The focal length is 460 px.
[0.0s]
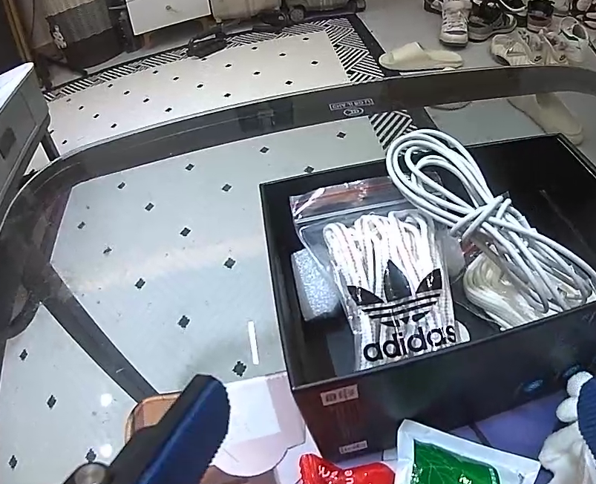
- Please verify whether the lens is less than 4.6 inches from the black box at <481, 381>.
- no
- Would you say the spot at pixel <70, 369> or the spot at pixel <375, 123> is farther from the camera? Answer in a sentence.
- The spot at pixel <375, 123> lies farther out.
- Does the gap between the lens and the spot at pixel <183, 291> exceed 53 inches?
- no
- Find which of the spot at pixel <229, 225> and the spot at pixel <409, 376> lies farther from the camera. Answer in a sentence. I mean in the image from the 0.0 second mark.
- It's the spot at pixel <229, 225>.
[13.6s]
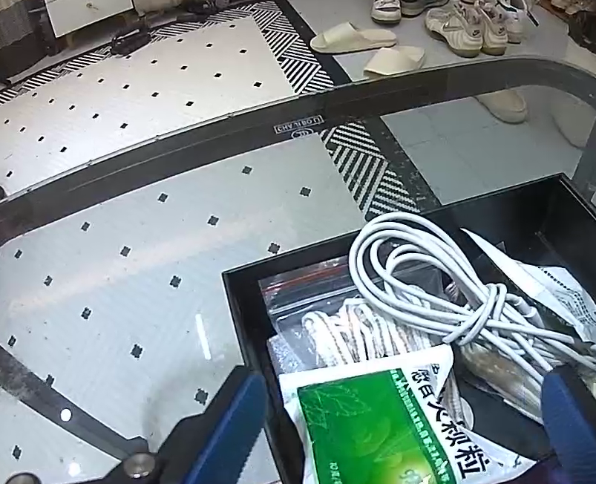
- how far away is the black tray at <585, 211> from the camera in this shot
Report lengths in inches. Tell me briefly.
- Roughly 7.3 inches.
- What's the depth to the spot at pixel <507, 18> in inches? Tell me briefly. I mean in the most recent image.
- Around 47.1 inches.
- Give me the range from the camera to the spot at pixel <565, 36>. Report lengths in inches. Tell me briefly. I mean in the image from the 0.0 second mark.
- Around 47.2 inches.
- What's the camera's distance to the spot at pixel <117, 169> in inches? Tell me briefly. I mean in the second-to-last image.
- About 17.0 inches from the camera.
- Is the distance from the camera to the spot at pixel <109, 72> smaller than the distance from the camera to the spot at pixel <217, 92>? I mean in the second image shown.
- no
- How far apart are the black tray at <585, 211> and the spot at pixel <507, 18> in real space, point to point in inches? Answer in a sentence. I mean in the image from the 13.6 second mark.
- The distance is about 52.1 inches.
